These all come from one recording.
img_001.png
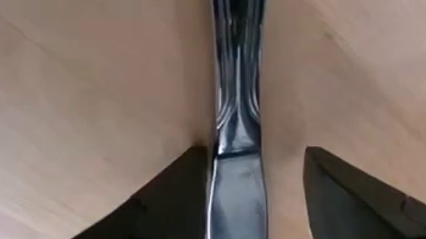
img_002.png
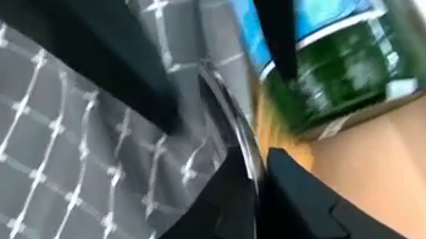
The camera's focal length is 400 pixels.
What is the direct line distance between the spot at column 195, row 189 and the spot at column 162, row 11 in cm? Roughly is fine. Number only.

10

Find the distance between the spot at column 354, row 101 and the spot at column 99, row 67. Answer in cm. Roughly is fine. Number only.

11

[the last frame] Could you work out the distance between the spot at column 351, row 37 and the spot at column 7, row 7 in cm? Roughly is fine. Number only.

13

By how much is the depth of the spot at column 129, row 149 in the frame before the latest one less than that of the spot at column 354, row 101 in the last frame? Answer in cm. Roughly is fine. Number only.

5

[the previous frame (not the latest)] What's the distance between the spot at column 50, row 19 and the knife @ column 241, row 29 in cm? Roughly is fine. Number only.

4

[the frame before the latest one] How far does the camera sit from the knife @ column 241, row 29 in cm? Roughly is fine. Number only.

9

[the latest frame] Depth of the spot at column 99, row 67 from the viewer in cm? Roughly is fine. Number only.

8

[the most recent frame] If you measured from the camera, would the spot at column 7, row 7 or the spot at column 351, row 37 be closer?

spot at column 7, row 7

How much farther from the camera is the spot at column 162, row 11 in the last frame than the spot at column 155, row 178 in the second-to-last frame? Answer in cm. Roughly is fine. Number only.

13

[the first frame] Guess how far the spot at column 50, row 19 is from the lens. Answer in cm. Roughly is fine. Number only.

9

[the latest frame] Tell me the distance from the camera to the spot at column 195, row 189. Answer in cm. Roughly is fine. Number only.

23

